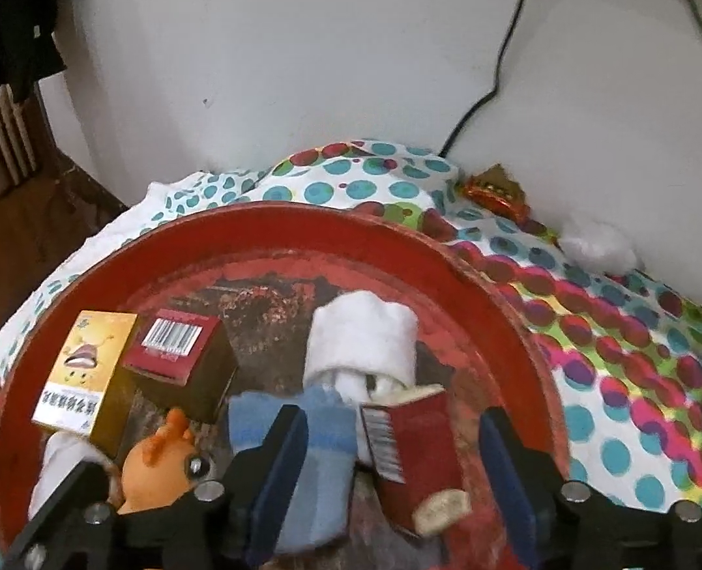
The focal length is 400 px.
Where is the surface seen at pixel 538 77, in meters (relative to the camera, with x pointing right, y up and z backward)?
(0.150, 0.175, -0.273)

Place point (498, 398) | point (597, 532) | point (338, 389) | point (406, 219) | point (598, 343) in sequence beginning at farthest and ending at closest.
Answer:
point (406, 219) > point (598, 343) > point (498, 398) > point (338, 389) > point (597, 532)

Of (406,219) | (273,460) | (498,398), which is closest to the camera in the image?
(273,460)

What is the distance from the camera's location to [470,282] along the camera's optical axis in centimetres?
23.8

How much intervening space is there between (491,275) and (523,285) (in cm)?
2.7

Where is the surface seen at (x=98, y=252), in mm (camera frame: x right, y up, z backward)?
(-404, 56, -545)

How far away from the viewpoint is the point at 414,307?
268mm

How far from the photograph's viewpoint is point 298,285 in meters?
0.285

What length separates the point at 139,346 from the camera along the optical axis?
19.3cm

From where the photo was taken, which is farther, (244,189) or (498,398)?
(244,189)

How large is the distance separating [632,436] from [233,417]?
0.757 feet

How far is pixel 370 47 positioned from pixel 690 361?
1.360 feet

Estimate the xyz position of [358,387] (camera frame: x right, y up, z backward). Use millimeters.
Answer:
(3, -46, -177)

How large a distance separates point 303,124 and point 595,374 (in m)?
0.438

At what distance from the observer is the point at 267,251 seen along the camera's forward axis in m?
0.306

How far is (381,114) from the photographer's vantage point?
40.5cm

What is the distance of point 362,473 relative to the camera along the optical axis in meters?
0.189

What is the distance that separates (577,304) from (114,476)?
32.4cm

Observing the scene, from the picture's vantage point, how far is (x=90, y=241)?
1.849 ft

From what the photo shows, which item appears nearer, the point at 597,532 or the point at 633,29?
the point at 597,532

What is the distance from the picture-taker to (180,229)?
0.282 m

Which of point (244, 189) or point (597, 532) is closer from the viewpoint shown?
point (597, 532)

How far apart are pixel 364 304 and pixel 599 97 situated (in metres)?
0.249
